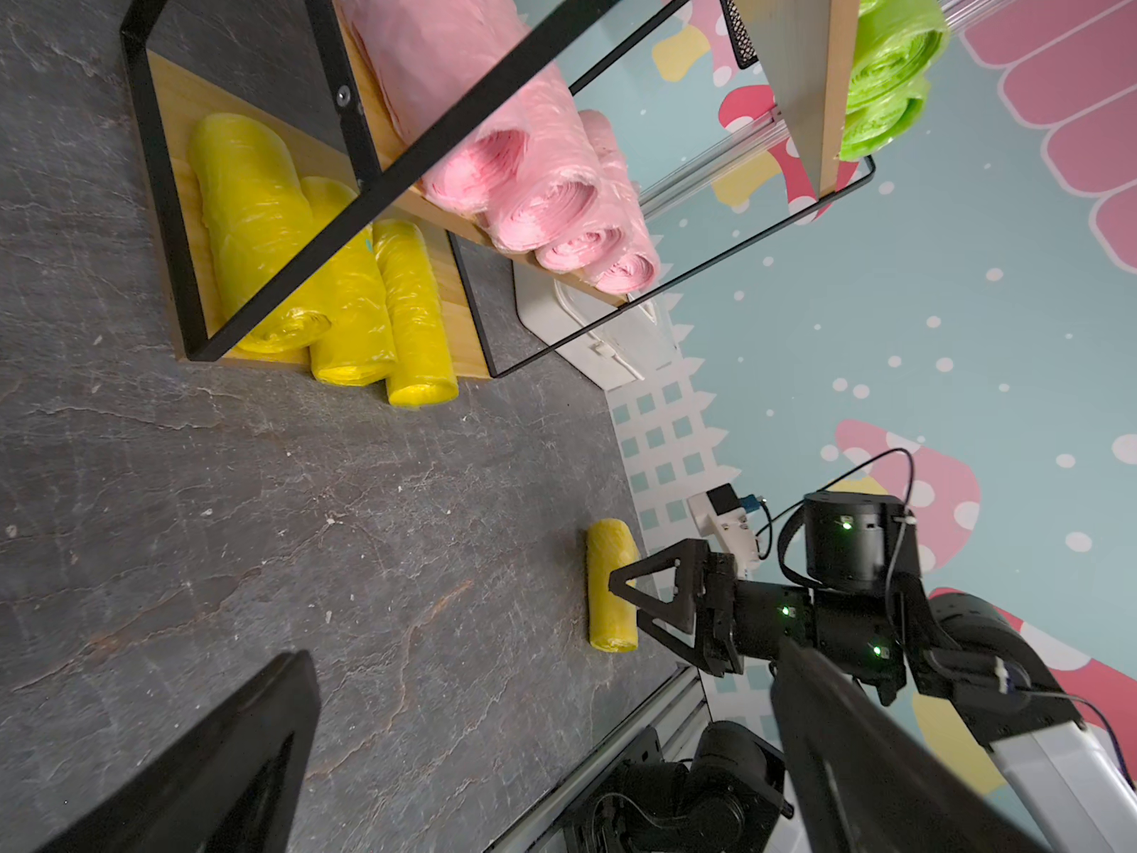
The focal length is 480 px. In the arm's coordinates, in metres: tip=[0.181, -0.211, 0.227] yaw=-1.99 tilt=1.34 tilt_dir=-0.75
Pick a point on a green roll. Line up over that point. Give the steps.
Green roll: pixel (904, 30)
Where the gripper would land: (115, 766)
Offset right in the picture ≈ 0.069 m
Offset up in the picture ≈ 0.252 m
Picture right, in the arm's axes = (cos(yaw), sin(yaw)) = (cos(-1.99), sin(-1.99)) = (-0.407, -0.913)
Picture up, in the arm's axes = (-sin(yaw), cos(yaw)) = (0.913, -0.407)
Move = offset right · picture right + offset up · picture up = 0.069 · (-0.407, -0.913) + 0.252 · (0.913, -0.407) = (0.202, -0.166) m
Target = tip + move = (0.181, -0.211) + (0.202, -0.166) = (0.383, -0.377) m
Length of the move = √(0.202² + (-0.166)²) = 0.261 m
Lined up before moving (within 0.02 m)? 0.261 ≥ 0.02, so no
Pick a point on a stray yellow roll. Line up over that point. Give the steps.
Stray yellow roll: pixel (610, 552)
Where the gripper would land: (115, 766)
Offset right in the picture ≈ 0.361 m
Offset up in the picture ≈ 0.208 m
Picture right, in the arm's axes = (cos(yaw), sin(yaw)) = (cos(-1.99), sin(-1.99)) = (-0.407, -0.913)
Picture up, in the arm's axes = (-sin(yaw), cos(yaw)) = (0.913, -0.407)
Move = offset right · picture right + offset up · picture up = 0.361 · (-0.407, -0.913) + 0.208 · (0.913, -0.407) = (0.043, -0.414) m
Target = tip + move = (0.181, -0.211) + (0.043, -0.414) = (0.224, -0.625) m
Length of the move = √(0.043² + (-0.414)²) = 0.416 m
Lined up before moving (within 0.02 m)? 0.416 ≥ 0.02, so no
